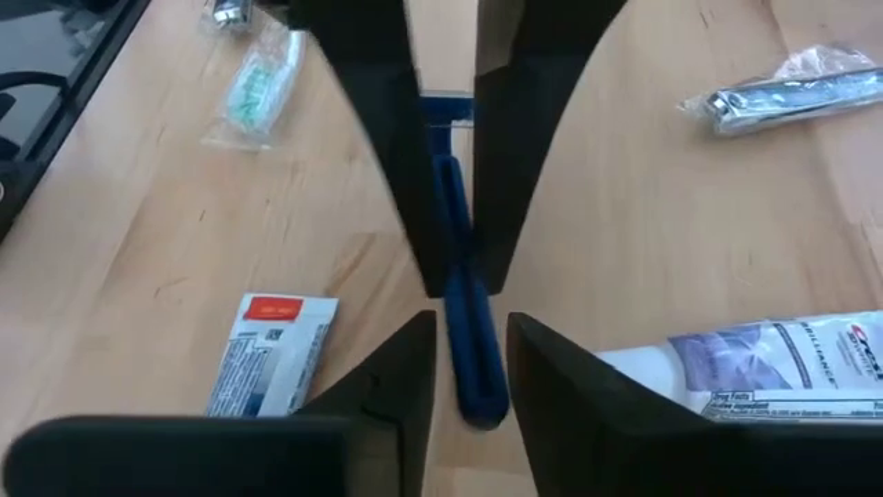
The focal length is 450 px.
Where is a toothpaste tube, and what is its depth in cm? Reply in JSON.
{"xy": [283, 322], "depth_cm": 15.3}
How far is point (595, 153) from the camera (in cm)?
18.1
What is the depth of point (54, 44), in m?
0.247
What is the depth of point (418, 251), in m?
0.101
